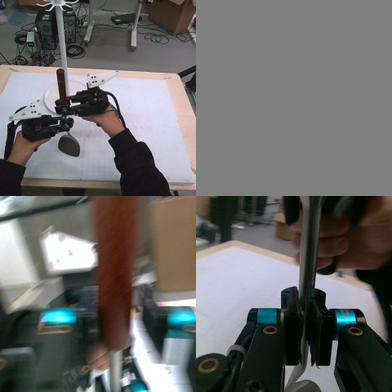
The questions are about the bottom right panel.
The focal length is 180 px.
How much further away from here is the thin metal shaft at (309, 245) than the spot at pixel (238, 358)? The thin metal shaft at (309, 245) is 21 mm farther back.
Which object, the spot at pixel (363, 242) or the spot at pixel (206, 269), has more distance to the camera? Looks like the spot at pixel (206, 269).
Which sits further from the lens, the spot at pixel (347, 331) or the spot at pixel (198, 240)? The spot at pixel (198, 240) is deeper.
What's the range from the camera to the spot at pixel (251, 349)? Depth: 60 mm.
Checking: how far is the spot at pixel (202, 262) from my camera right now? Its depth is about 485 mm.
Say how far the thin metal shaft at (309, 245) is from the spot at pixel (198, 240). Looks like 2379 mm.
